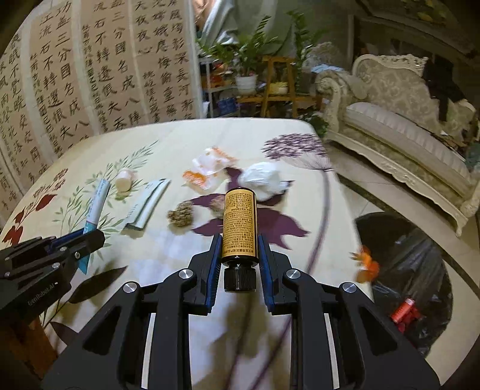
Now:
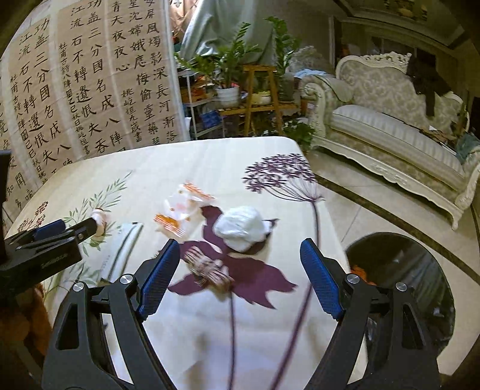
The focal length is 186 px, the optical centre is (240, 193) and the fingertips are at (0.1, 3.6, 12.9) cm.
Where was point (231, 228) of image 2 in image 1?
[255, 176]
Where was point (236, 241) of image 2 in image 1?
[258, 190]
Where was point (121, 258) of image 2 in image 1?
[148, 206]
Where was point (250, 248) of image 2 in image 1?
[270, 199]
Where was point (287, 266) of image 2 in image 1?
[301, 217]
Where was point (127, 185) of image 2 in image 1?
[154, 151]
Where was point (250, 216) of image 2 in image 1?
[272, 169]
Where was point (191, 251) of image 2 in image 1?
[216, 199]
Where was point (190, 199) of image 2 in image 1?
[216, 160]
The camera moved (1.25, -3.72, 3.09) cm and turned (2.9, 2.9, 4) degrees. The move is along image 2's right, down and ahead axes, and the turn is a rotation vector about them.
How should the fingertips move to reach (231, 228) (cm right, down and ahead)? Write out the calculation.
Same point in image 1: (255, 176)
Lens distortion: small
Without the rotation = (255, 176) rotated by (-2.9, -2.9, -4) degrees = (245, 185)
Shift in y = 185 - 228 = -43 px
Pixels from centre = 185 - 193 = -8 px
Depth = (focal length * move down - pixels from centre * move ahead) / shift = (186 * (-3.72) - (-8) * 3.09) / (-43) = (-691.92 - (-24.72)) / (-43) = -667.2 / (-43) = 15.5 cm
Right of the camera = (x - centre x) * depth / focal length = (231 - 240) * 15.5 / 186 = -0.8 cm
Down from the camera = (y - centre y) * depth / focal length = (228 - 193) * 15.5 / 186 = 2.9 cm
Offset = (right, down, depth) - fingertips = (-0.8, 2.9, 15.5) - (0.1, 3.6, 12.9) = (-0.9, -0.7, 2.6) cm
Between the fingers? no
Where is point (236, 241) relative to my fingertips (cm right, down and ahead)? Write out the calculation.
Same point in image 1: (258, 190)
Lens distortion: small
Without the rotation = (258, 190) rotated by (-2.9, -2.9, -4) degrees = (249, 198)
Shift in y = 198 - 241 = -43 px
Pixels from centre = 198 - 193 = 5 px
Depth = (focal length * move down - pixels from centre * move ahead) / shift = (186 * (-3.72) - 5 * 3.09) / (-43) = (-691.92 - 15.45) / (-43) = -707.37 / (-43) = 16.5 cm
Right of the camera = (x - centre x) * depth / focal length = (236 - 240) * 16.5 / 186 = -0.4 cm
Down from the camera = (y - centre y) * depth / focal length = (241 - 193) * 16.5 / 186 = 4.3 cm
Offset = (right, down, depth) - fingertips = (-0.4, 4.3, 16.5) - (0.1, 3.6, 12.9) = (-0.5, 0.7, 3.6) cm
Between the fingers? no
